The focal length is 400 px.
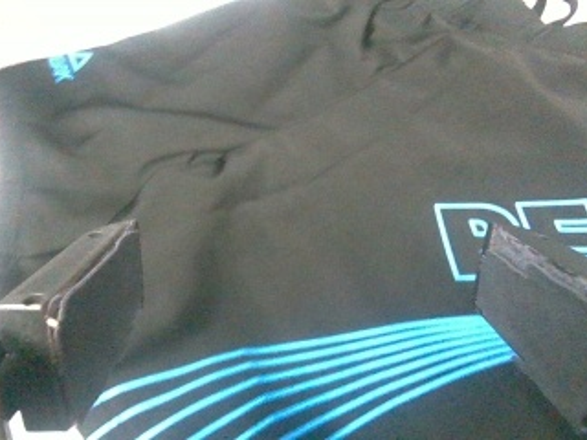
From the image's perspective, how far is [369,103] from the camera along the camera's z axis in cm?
21.5

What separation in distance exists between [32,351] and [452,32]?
0.27 metres

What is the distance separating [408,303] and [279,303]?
4.9cm

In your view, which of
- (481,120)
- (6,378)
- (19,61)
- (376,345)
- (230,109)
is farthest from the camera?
(19,61)

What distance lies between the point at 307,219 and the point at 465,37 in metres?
0.15

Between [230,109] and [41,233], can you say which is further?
[230,109]

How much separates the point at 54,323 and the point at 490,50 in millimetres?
245

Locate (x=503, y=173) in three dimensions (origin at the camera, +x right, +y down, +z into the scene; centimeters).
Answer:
(9.5, -2.1, 18.6)

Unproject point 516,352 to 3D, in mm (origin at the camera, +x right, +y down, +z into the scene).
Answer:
(45, 27, 83)

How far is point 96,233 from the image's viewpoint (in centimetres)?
8.5

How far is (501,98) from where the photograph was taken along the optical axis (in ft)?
0.66

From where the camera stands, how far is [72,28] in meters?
0.33

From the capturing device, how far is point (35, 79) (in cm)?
25.9

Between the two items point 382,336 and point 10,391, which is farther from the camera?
point 382,336

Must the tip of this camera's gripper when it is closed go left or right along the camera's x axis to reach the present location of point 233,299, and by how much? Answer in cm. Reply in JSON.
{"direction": "left", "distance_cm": 2.5}

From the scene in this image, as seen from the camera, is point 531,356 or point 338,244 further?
point 338,244

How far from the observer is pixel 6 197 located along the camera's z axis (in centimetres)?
21.1

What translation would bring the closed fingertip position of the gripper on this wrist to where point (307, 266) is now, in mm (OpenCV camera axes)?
(4, 11, 54)

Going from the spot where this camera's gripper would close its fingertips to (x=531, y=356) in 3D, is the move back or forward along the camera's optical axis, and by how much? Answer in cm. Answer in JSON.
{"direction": "back", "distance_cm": 3.3}

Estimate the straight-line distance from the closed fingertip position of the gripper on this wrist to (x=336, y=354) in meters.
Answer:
0.05

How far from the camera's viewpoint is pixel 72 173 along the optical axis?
0.21 meters

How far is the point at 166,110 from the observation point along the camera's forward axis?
23.5 cm

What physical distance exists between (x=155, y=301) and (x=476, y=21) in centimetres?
25.6

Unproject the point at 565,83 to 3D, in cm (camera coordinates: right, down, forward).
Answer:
(13.4, -6.8, 20.6)

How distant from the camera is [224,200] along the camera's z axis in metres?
0.19

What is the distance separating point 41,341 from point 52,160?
7.71 inches

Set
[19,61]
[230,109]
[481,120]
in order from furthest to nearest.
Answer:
[19,61]
[230,109]
[481,120]
